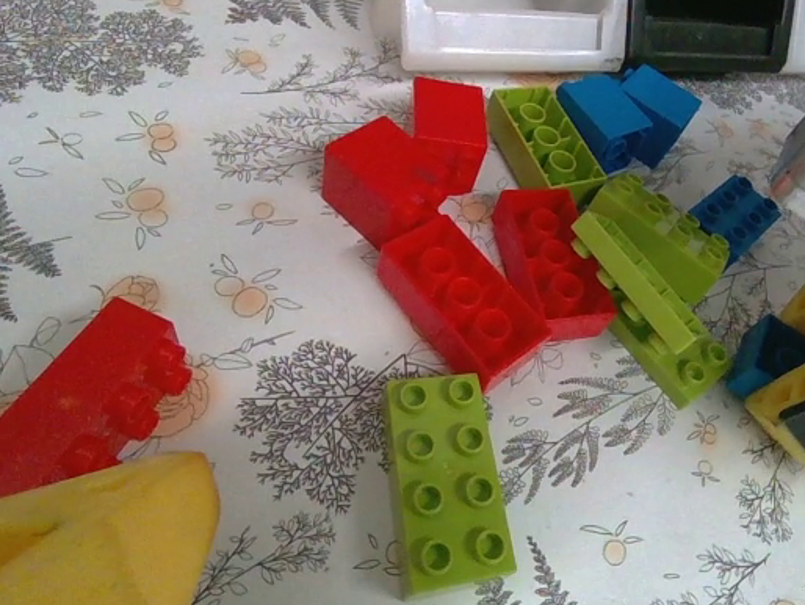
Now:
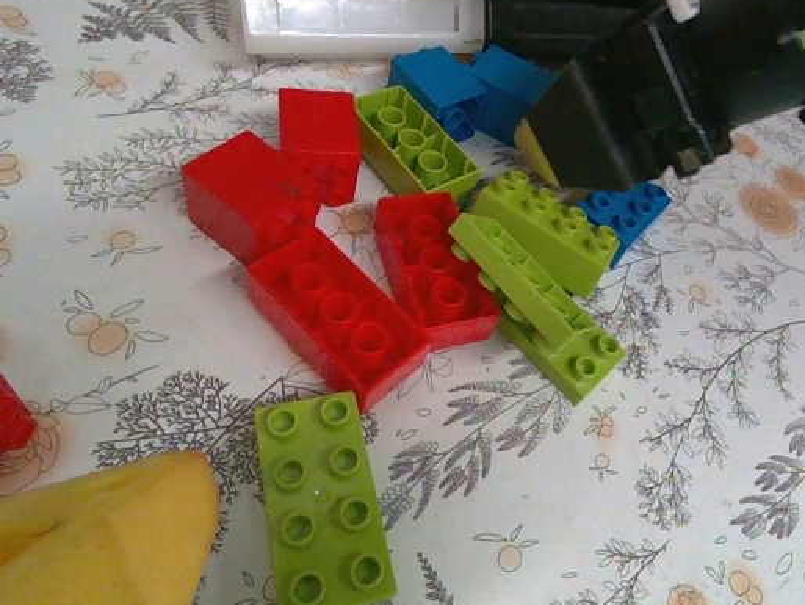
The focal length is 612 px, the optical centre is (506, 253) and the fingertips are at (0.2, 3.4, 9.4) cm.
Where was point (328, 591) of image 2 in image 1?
[455, 561]
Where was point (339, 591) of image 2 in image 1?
[465, 562]
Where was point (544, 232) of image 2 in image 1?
[658, 235]
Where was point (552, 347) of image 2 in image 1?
[669, 349]
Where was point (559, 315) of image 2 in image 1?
[679, 320]
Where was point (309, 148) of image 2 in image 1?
[439, 137]
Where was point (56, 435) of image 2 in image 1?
[206, 387]
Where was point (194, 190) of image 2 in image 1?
[334, 169]
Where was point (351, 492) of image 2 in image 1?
[476, 470]
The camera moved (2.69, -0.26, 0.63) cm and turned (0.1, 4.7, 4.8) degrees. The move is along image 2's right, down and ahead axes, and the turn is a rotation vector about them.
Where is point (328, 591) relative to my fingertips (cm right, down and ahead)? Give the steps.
Same point in image 1: (455, 561)
Lens distortion: small
Corrected for the turn = (455, 561) rotated by (-0.1, -4.7, -4.8) degrees = (430, 570)
Parallax in x = 430 - 328 = 102 px
Pixels from centre = 430 - 506 = -76 px
Depth = (focal length × move right - pixels from centre × move ahead) / parallax = (612 × 2.69 - (-76) × 0.63) / 102 = (1646.28 - (-47.88)) / 102 = 1694.16 / 102 = 16.6 cm
Right of the camera = (x - centre x) × depth / focal length = (328 - 506) × 16.6 / 612 = -4.8 cm
Down from the camera = (y - centre y) × depth / focal length = (591 - 253) × 16.6 / 612 = 9.2 cm
From the fingertips = (right, down, depth) - fingertips = (-4.8, 9.2, 16.6) - (0.2, 3.4, 9.4) = (-5.0, 5.8, 7.2) cm
Would closing now pinch that exact spot? no
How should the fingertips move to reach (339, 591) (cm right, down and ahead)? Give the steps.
Same point in image 1: (465, 562)
Lens distortion: small
Corrected for the turn = (465, 562) rotated by (-0.1, -4.7, -4.8) degrees = (441, 570)
Parallax in x = 441 - 339 = 102 px
Pixels from centre = 441 - 506 = -65 px
Depth = (focal length × move right - pixels from centre × move ahead) / parallax = (612 × 2.69 - (-65) × 0.63) / 102 = (1646.28 - (-40.95)) / 102 = 1687.23 / 102 = 16.5 cm
Right of the camera = (x - centre x) × depth / focal length = (339 - 506) × 16.5 / 612 = -4.5 cm
Down from the camera = (y - centre y) × depth / focal length = (591 - 253) × 16.5 / 612 = 9.1 cm
From the fingertips = (right, down, depth) - fingertips = (-4.5, 9.1, 16.5) - (0.2, 3.4, 9.4) = (-4.7, 5.7, 7.1) cm
Would closing now pinch that exact spot? no
